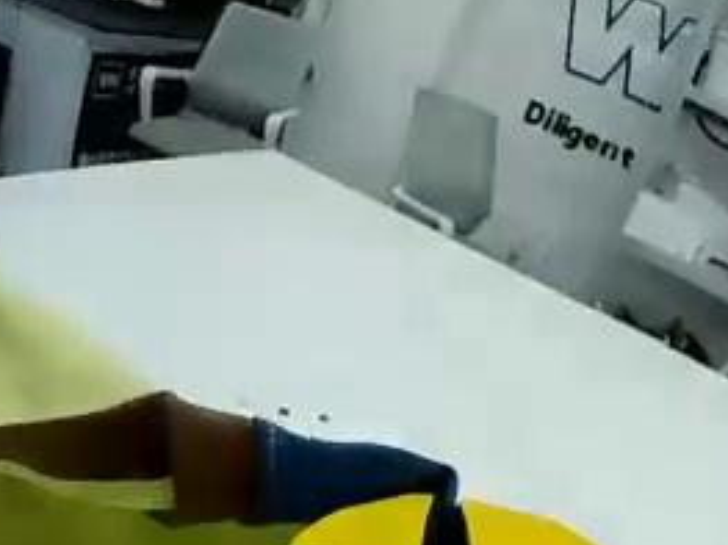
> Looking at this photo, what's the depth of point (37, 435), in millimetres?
about 167mm
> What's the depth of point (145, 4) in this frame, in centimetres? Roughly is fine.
about 270cm
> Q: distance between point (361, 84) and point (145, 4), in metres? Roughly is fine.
about 1.31m
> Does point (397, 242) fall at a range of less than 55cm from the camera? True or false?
false
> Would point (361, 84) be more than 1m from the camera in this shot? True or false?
true
